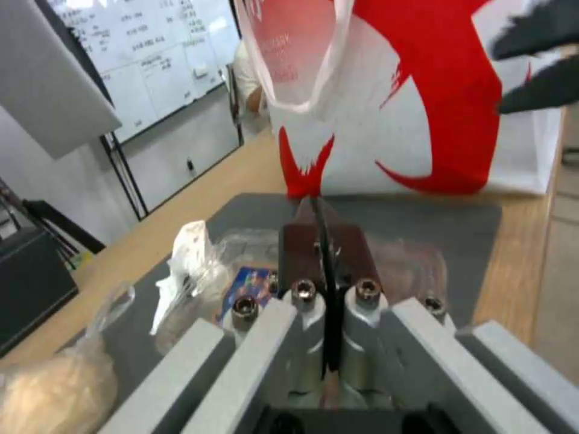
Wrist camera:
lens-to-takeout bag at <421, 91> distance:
23.5 centimetres
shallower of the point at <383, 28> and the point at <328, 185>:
the point at <383, 28>
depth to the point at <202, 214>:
52.0 centimetres
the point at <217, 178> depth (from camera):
67.1 centimetres
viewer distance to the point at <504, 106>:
20.3 centimetres
